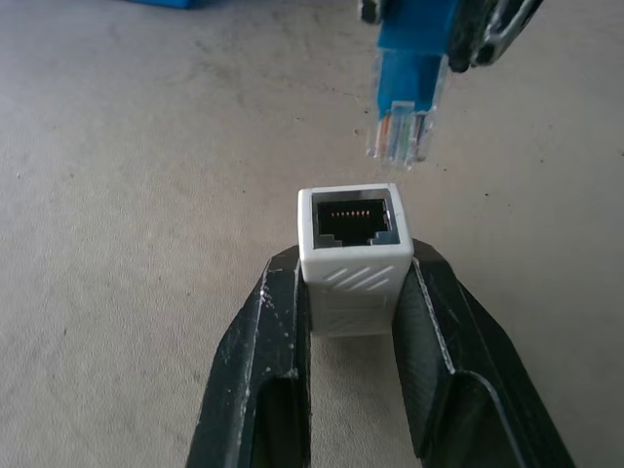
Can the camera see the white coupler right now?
yes

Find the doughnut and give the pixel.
I can't spot any doughnut.

